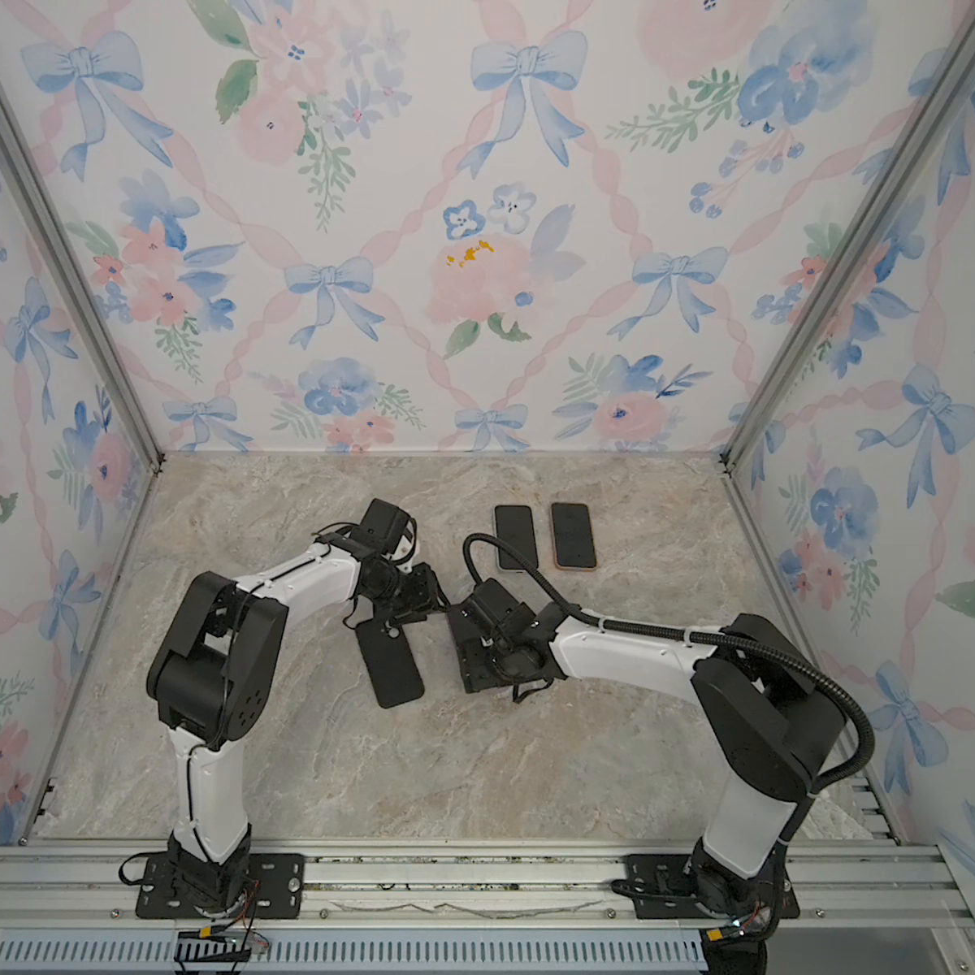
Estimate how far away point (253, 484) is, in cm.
119.1
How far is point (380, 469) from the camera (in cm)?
121.6
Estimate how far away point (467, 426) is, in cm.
122.3
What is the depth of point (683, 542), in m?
1.105
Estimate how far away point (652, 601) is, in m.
1.023
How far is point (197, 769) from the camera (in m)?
0.566
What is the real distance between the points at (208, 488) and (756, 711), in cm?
98.9
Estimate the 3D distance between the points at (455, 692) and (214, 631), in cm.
46.3
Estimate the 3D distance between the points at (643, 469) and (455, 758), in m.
0.694
